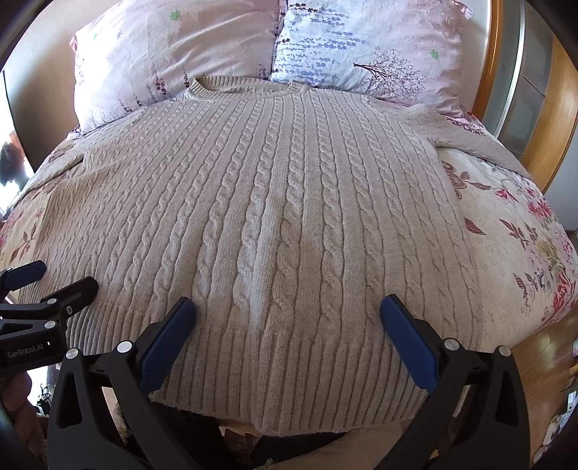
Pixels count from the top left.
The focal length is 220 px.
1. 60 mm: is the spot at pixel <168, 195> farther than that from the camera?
Yes.
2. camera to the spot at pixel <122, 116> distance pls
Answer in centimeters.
33 cm.
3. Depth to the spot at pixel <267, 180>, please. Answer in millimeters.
159 mm.
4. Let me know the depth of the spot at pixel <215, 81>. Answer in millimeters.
333 mm.
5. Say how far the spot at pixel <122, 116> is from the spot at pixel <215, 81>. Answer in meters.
0.23 m.
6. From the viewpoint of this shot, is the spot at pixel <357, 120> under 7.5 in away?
No.
